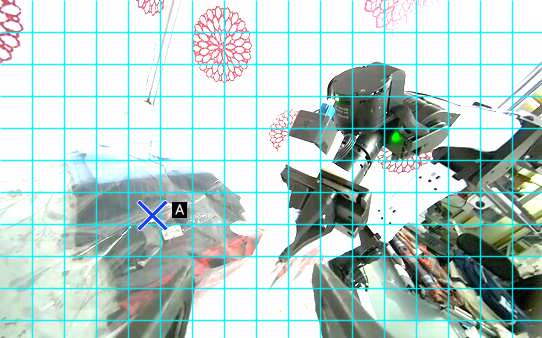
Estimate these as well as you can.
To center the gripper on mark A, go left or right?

left

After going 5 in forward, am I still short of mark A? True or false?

true

